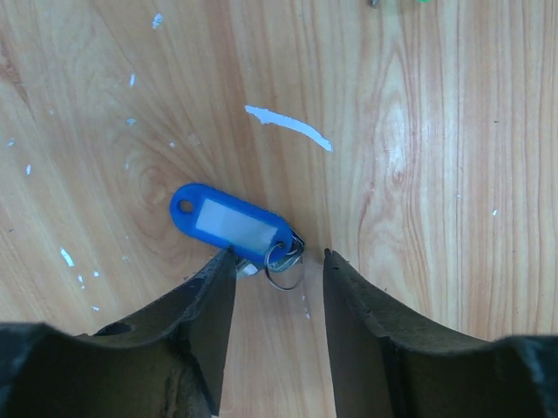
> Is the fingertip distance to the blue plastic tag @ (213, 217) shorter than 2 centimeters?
no
